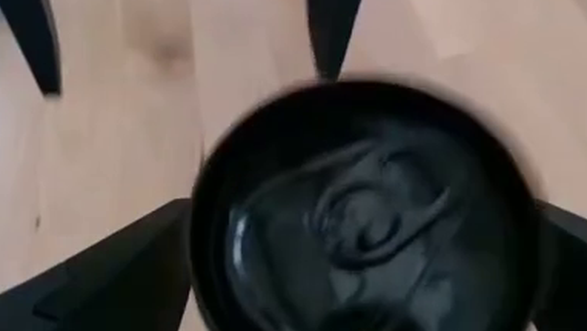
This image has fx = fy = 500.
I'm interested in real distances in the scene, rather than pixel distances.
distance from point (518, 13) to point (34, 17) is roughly 278 millimetres
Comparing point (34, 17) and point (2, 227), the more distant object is point (2, 227).
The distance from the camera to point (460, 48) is 292 millimetres.
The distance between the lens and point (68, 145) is 287 millimetres.
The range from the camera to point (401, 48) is 297 millimetres.
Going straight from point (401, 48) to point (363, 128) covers 208 millimetres.
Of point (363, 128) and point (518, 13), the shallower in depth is point (363, 128).
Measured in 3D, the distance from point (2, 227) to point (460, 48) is 272 millimetres.
